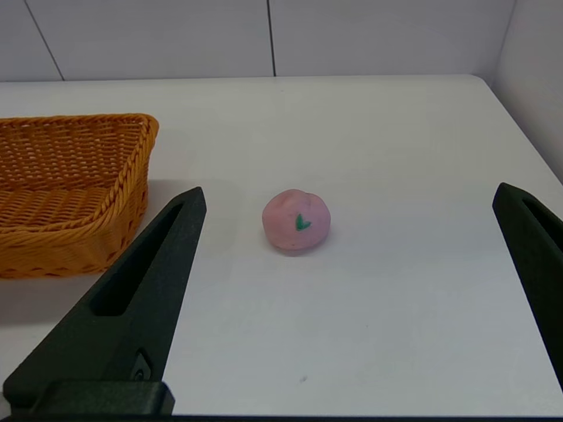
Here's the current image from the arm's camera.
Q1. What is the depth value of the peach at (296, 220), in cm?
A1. 32.5 cm.

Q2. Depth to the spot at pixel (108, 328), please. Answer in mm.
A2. 75 mm.

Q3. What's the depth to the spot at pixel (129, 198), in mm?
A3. 326 mm.

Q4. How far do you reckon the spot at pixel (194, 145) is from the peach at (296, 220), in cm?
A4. 24.8 cm.

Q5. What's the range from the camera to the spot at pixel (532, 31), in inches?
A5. 20.3 in.

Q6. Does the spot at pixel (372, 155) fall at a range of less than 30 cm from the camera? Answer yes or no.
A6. No.

